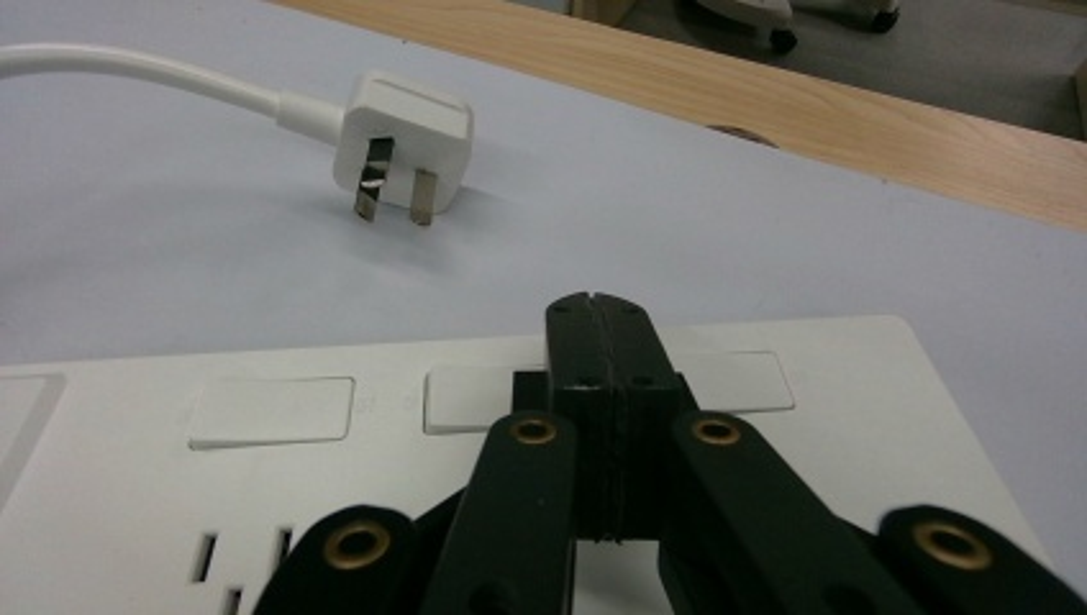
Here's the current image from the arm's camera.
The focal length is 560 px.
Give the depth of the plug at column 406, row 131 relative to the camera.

The picture puts the plug at column 406, row 131 at a depth of 15.3 centimeters.

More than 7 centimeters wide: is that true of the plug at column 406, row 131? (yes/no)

No.

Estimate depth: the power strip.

Along the camera's viewing axis, the power strip is 10.2 centimeters out.

